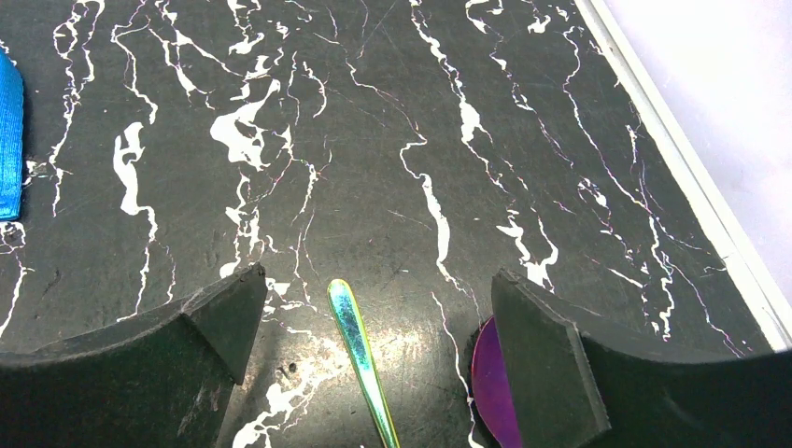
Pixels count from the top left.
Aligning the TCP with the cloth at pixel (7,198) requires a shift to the left.
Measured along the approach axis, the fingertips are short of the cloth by 4.2 cm.
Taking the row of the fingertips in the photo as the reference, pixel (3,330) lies below it.
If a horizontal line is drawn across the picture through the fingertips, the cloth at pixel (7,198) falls above it.
